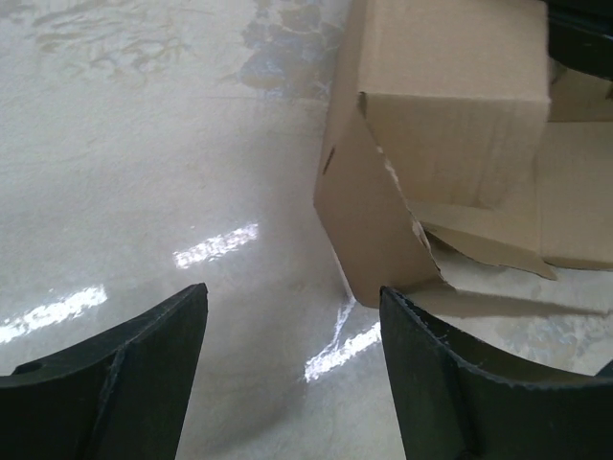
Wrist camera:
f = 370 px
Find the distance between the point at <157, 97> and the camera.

200 mm.

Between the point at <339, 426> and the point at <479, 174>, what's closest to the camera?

The point at <479, 174>.

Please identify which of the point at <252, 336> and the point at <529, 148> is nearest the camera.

The point at <529, 148>.

